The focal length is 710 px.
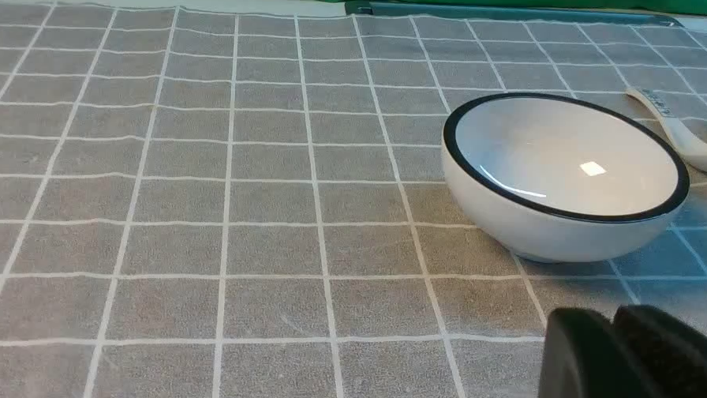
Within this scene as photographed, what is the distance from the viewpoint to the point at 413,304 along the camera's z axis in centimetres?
32.2

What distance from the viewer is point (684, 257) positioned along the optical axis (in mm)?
372

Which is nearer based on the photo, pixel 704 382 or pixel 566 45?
pixel 704 382

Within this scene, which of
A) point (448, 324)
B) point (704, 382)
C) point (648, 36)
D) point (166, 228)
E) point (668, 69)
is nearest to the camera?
point (704, 382)

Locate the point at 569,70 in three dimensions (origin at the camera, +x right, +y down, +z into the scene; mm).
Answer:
(163, -97, 545)

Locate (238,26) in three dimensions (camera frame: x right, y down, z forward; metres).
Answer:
(-0.090, -0.135, 0.551)

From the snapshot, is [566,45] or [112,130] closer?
[112,130]

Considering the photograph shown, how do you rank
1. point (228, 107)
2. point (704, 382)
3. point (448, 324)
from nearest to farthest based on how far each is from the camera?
point (704, 382) → point (448, 324) → point (228, 107)

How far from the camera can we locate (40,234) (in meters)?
0.334

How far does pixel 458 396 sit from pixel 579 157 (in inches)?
6.08

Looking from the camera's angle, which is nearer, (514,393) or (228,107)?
(514,393)

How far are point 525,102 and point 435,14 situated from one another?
0.253 meters

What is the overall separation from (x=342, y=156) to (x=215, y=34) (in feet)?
0.608

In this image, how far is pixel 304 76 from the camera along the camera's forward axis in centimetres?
49.3

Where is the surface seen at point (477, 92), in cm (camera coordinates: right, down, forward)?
(8.6, -7.4, 49.8)

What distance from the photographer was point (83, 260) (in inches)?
12.72

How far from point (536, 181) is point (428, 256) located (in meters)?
0.072

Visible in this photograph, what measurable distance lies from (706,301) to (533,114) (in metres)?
0.123

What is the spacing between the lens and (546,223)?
30.5 centimetres

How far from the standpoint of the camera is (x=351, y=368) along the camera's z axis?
289 millimetres

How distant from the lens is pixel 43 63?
18.47 inches

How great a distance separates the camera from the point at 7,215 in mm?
341

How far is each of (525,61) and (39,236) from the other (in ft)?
1.226
